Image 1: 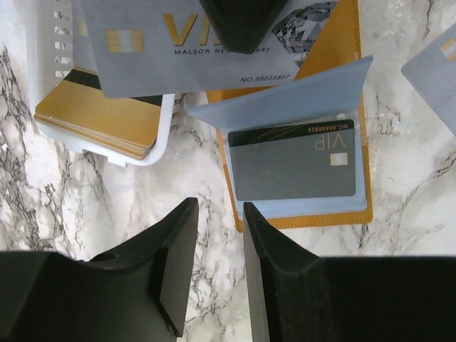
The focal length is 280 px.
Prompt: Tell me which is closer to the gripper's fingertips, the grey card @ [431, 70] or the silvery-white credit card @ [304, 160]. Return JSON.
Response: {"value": "silvery-white credit card"}

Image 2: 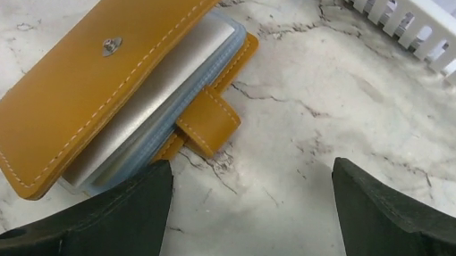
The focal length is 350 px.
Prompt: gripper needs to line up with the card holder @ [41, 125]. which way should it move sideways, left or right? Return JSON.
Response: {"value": "left"}

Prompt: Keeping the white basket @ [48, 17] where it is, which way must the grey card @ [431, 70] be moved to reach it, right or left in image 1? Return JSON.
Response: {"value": "left"}

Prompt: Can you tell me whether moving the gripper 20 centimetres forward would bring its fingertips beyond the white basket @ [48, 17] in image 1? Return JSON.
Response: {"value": true}

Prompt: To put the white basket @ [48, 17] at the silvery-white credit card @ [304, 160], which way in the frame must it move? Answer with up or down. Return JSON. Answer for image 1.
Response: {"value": "down"}

